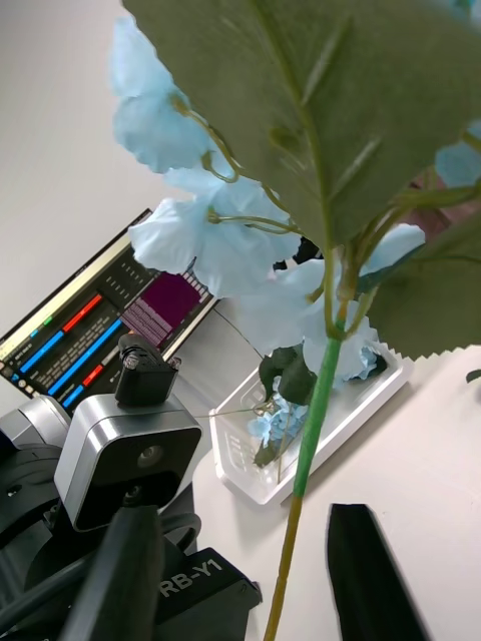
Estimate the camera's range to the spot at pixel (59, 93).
1.971 meters or so.
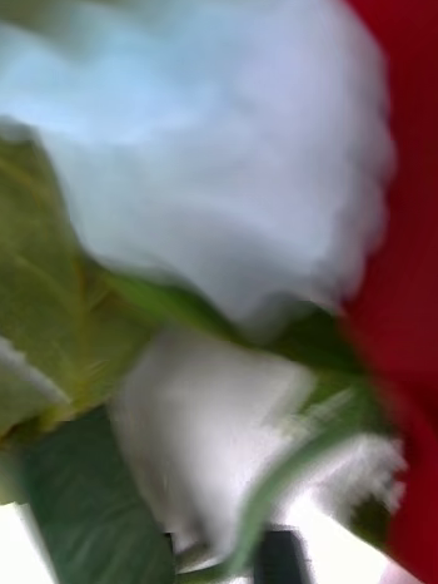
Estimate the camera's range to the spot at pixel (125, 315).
0.082 meters or so.
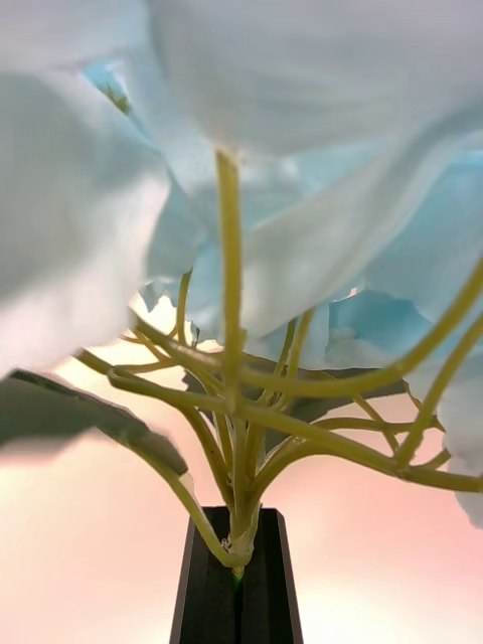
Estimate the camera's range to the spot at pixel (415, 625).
0.202 meters or so.
